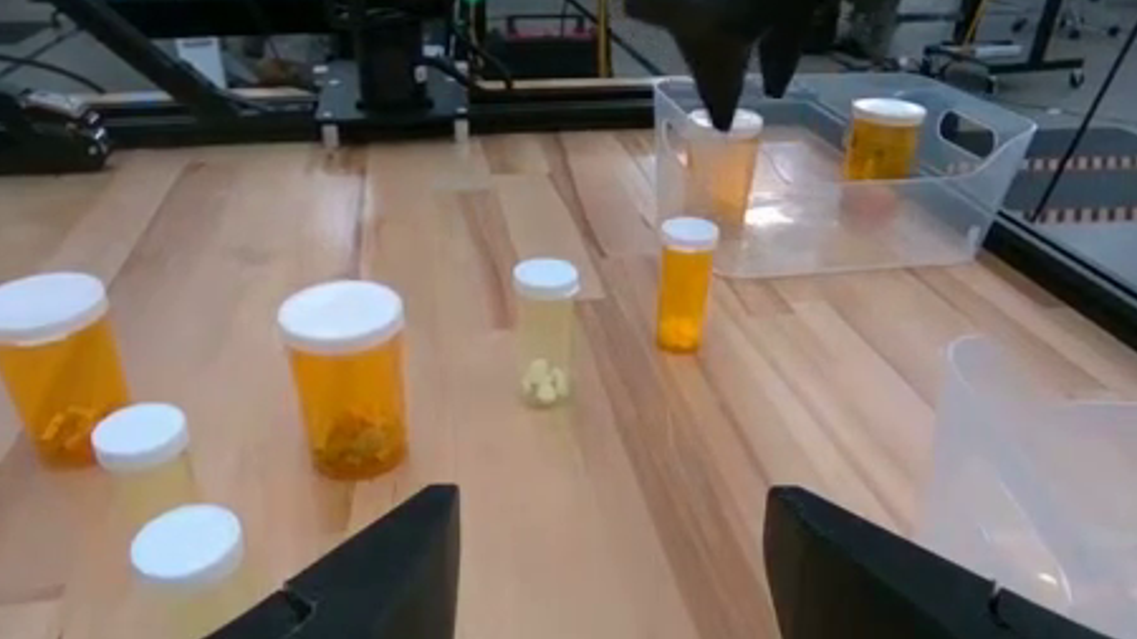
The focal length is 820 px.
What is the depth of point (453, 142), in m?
0.691
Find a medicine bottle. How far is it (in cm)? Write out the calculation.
Pixel: (344, 380)
Edge pixels: (334, 280), (367, 475)
Size in pixels = sqrt((367 - 334)^2 + (475 - 280)^2) = 198 px
True size ≈ 7.8 cm
Depth = focal length * true size / size in pixels = 820 * 7.8 / 198 = 32.3 cm
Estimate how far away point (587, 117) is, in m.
0.728
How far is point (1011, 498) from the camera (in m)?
0.282
